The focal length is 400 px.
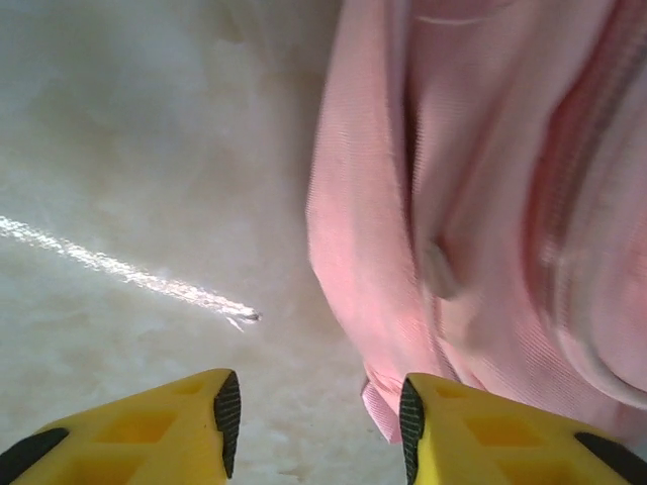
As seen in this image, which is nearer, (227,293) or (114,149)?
(114,149)

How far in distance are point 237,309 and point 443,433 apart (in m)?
0.113

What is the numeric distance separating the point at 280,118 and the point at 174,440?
4.15 inches

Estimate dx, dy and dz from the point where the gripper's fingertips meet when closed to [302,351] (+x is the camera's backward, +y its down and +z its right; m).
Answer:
(-0.101, 0.017, -0.008)

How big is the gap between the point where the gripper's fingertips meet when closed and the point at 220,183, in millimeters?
79

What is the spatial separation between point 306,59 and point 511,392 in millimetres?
127

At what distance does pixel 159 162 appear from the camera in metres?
0.126

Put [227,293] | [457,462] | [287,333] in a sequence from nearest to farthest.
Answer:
[457,462], [227,293], [287,333]

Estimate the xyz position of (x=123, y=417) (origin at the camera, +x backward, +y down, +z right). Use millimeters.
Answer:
(-70, 31, -35)

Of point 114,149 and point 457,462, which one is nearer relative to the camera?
point 457,462

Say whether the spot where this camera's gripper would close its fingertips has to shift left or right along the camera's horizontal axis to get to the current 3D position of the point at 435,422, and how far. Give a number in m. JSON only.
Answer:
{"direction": "right", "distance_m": 0.020}

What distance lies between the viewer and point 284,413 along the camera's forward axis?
0.211 m

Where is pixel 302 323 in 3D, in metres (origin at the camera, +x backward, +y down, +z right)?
(-0.186, 0.036, -0.007)

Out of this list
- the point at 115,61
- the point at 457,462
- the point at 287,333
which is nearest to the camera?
the point at 457,462

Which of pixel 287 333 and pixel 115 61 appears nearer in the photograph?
pixel 115 61

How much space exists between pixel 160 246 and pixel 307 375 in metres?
0.106

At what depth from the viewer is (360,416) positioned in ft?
0.798

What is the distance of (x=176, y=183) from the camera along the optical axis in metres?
0.132

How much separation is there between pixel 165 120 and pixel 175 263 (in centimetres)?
5.1

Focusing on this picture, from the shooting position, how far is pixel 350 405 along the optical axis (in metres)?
0.233

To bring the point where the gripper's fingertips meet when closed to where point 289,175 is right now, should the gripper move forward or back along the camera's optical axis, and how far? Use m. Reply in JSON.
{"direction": "forward", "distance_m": 0.054}

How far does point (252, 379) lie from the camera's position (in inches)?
7.44

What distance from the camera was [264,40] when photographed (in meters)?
0.123

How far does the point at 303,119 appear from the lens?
14.0cm

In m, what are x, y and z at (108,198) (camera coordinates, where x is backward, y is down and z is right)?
(-0.125, -0.015, -0.066)

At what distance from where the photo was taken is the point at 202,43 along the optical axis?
0.116 meters

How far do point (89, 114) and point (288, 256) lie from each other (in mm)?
85
